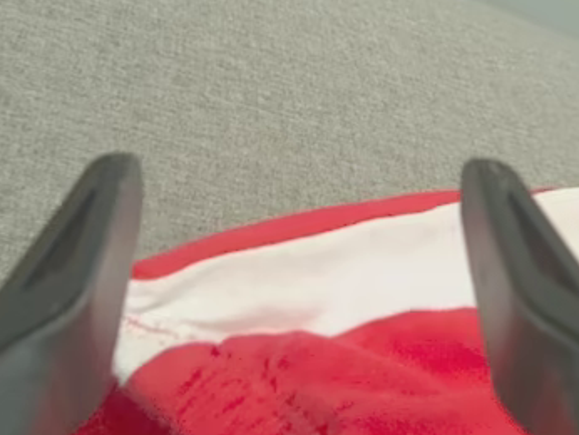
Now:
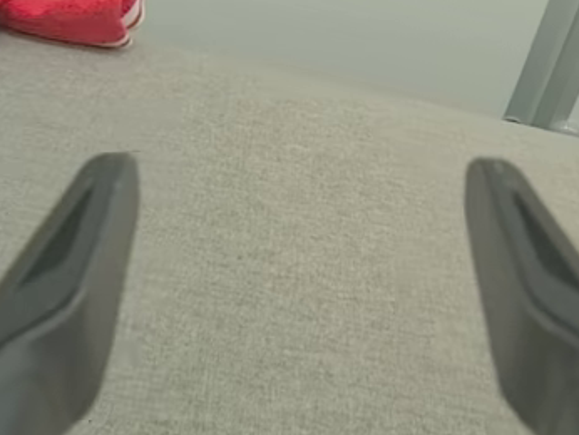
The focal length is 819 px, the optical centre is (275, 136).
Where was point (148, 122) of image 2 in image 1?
out of view
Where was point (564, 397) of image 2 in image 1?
on the gripper
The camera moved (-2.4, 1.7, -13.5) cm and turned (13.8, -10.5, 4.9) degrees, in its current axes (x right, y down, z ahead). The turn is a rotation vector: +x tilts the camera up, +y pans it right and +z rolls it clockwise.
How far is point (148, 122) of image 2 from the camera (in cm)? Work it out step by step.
Match in image 1: out of view, so can't triangulate
Depth by eye ~ 40.4 cm
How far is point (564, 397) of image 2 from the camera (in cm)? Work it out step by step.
Match in image 1: it moves with the camera, so can't triangulate
Depth by eye ~ 7.6 cm
